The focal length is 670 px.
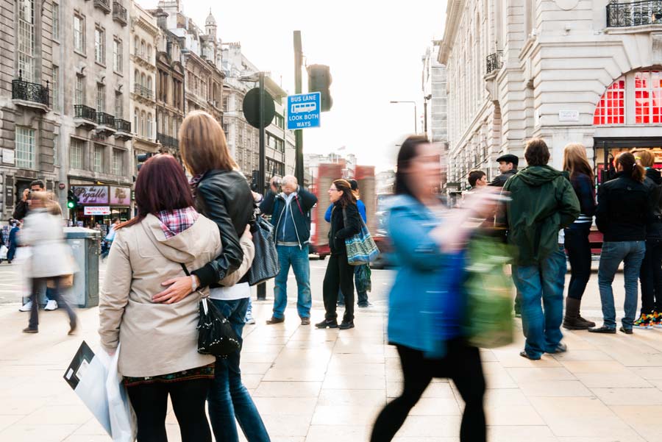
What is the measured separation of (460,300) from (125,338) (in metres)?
1.45

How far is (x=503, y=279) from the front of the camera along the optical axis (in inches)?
114

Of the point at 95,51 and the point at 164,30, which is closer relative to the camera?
the point at 95,51

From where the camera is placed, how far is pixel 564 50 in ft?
75.6

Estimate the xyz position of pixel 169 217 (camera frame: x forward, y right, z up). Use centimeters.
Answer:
(287, -70, 2)

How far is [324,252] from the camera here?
14211 mm

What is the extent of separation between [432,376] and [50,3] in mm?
39863

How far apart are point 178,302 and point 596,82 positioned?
22.9m

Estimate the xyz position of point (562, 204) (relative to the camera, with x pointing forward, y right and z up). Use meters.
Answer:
(6.09, 2.11, 0.15)

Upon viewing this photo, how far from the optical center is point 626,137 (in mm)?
23109

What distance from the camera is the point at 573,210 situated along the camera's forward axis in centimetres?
605

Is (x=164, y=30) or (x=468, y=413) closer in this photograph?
(x=468, y=413)

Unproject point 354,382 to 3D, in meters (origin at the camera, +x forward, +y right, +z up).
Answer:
(5.57, 0.19, -1.35)

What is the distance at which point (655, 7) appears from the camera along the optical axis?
22.9 meters

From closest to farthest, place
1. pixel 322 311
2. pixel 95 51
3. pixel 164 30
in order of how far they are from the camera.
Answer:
pixel 322 311, pixel 95 51, pixel 164 30

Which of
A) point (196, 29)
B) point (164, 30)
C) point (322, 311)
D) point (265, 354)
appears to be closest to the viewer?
point (265, 354)

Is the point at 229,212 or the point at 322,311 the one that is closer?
the point at 229,212

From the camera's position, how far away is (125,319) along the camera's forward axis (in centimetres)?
287

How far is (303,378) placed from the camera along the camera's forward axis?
5.70 meters

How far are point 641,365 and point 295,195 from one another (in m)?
4.50

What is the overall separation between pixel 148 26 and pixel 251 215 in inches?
2084

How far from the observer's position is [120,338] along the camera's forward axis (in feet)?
9.48

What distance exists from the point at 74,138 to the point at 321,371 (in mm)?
38272
